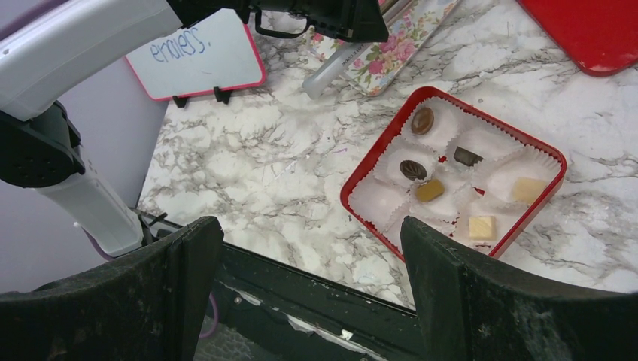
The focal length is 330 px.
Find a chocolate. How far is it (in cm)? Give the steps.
Position in the image: (423, 116)
Edges: (419, 134), (426, 107)
Size in the image = √((426 - 419)² + (134 - 107)²) = 28 px
Physical size ≈ 3.6 cm
Depth = focal length · physical size / size in the image = 330 · 3.6 / 28 = 42.4 cm
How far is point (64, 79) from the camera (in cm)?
30.5
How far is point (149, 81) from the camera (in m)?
0.777
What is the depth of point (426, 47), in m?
0.468
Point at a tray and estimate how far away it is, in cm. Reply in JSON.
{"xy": [446, 223], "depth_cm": 38.7}
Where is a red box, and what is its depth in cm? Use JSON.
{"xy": [423, 93], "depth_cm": 40.6}
